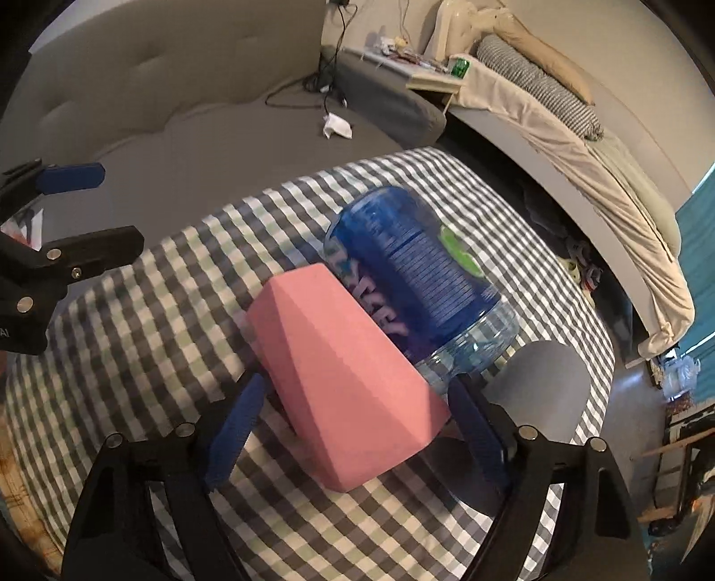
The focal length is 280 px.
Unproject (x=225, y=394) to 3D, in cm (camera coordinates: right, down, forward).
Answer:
(-7.2, 5.2, 13.2)

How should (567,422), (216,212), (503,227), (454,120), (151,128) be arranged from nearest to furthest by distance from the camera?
(567,422) → (216,212) → (503,227) → (151,128) → (454,120)

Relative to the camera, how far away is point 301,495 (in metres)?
0.118

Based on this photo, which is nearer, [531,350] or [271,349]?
[271,349]

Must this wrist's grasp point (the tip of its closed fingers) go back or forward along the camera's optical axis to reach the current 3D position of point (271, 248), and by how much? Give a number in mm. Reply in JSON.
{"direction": "forward", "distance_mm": 53}

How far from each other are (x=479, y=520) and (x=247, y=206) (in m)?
0.285

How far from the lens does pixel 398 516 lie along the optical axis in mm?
122

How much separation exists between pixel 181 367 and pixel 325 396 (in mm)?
94

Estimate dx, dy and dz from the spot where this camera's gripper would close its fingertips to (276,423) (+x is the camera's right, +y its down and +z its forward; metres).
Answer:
(-0.045, 0.030, 0.004)

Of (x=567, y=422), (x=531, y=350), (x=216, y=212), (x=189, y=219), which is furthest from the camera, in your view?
(x=189, y=219)

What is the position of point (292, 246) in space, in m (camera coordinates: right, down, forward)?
(-0.045, -0.037, 0.187)

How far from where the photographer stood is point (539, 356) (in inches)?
5.32

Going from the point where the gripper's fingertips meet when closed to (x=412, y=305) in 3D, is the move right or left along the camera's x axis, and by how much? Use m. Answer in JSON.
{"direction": "right", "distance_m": 0.023}

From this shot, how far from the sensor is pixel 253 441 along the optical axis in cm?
12.6

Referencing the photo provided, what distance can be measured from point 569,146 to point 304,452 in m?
1.501

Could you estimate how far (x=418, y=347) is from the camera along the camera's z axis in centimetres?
11.9

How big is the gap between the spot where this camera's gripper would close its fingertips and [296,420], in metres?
0.037

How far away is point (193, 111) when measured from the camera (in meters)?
0.573

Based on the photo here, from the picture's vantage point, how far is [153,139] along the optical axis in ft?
1.605

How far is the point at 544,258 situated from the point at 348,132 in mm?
584

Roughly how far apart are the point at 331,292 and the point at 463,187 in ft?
0.836

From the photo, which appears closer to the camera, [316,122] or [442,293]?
[442,293]

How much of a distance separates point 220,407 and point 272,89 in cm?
97.7

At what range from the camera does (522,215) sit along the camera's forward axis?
129.8 cm

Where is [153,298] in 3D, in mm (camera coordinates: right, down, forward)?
(-132, -1, 143)

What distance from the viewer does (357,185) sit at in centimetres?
23.6

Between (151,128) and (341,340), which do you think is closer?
(341,340)
